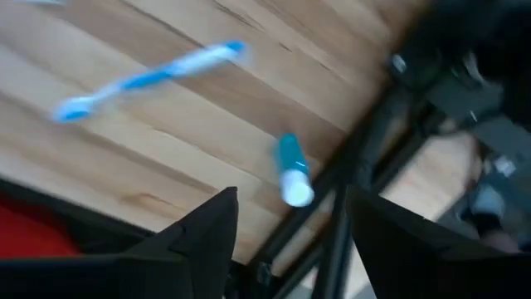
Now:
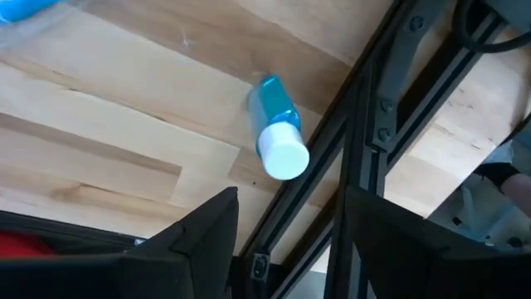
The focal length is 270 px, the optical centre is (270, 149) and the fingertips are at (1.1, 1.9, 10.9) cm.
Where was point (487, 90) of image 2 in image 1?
[445, 159]
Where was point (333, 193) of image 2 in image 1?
[327, 222]
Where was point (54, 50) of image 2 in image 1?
[156, 105]
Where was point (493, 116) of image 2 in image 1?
[451, 178]
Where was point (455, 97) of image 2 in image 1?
[421, 162]
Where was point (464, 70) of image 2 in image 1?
[423, 146]
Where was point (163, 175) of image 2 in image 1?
[203, 194]
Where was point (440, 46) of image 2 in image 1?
[406, 127]
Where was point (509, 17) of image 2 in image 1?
[450, 113]
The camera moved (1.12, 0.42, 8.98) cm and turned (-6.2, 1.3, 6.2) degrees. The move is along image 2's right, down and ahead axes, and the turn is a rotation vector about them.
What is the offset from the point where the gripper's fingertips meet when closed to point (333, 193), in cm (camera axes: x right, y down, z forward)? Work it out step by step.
In image 1: (327, 222)
Lens distortion: small
Corrected for the turn = (327, 222) rotated by (6.2, -1.3, -6.2) degrees = (325, 185)
Parallax in x = 325 - 333 = -8 px, too small to triangulate
Estimated depth ≈ 26.0 cm
Right of the camera = (x - centre x) * depth / focal length = (333 - 270) * 26.0 / 270 = 6.1 cm
Down from the camera = (y - centre y) * depth / focal length = (193 - 149) * 26.0 / 270 = 4.2 cm
Offset = (right, down, depth) - fingertips = (6.1, 4.2, 26.0) - (1.1, 1.9, 10.9) = (5.0, 2.3, 15.1) cm
Is that point where the fingertips would close? no
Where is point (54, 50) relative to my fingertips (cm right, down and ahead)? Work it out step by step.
In image 1: (156, 105)
Lens distortion: small
Corrected for the turn = (156, 105) rotated by (6.2, -1.3, -6.2) degrees = (140, 87)
Parallax in x = 140 - 54 = 86 px
Pixels from centre = 140 - 270 = -130 px
Depth = (focal length * move right - pixels from centre * move ahead) / parallax = (270 * 1.12 - (-130) * 8.98) / 86 = (302.4 - (-1167.4)) / 86 = 1469.8 / 86 = 17.1 cm
Right of the camera ≈ -13.9 cm
Down from the camera ≈ -6.4 cm
Offset = (right, down, depth) - fingertips = (-13.9, -6.4, 17.1) - (1.1, 1.9, 10.9) = (-15.0, -8.3, 6.2) cm
Is that point where the fingertips would close? no
